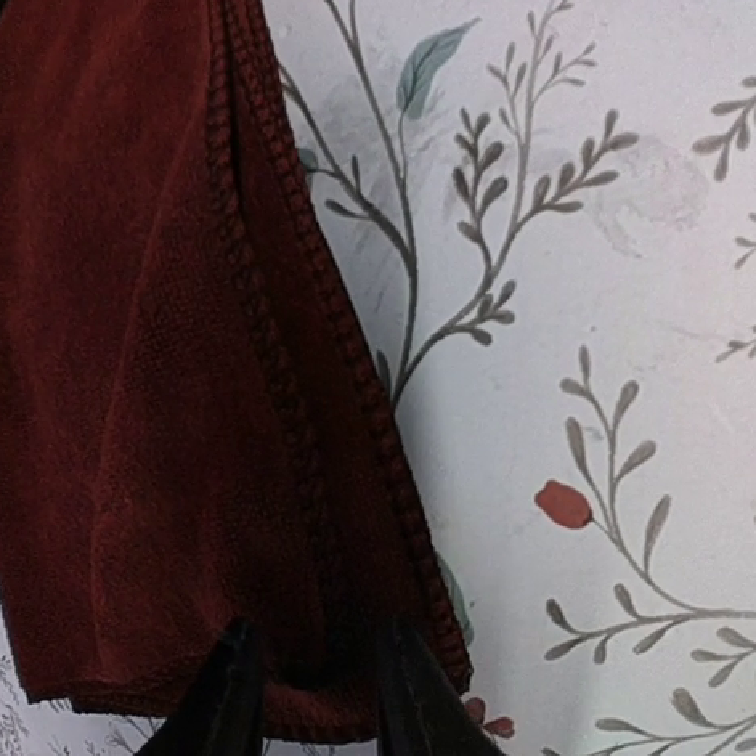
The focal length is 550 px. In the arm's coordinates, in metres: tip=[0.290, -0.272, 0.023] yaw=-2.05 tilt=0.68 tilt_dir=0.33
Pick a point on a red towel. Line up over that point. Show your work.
Red towel: pixel (188, 455)
Where the gripper would land: (337, 626)
Gap right in the picture ≈ -0.030 m
Gap up in the picture ≈ 0.034 m
Picture right, in the arm's axes = (cos(yaw), sin(yaw)) = (cos(-2.05), sin(-2.05)) = (-0.461, -0.887)
Picture up, in the arm's axes = (-sin(yaw), cos(yaw)) = (0.887, -0.461)
Move = gap right · picture right + gap up · picture up = -0.030 · (-0.461, -0.887) + 0.034 · (0.887, -0.461) = (0.044, 0.011) m
Goal = tip + move = (0.290, -0.272) + (0.044, 0.011) = (0.334, -0.261) m
Length of the move = √(0.044² + 0.011²) = 0.045 m
Lined up already (within 0.02 m)? 0.045 ≥ 0.02, so no
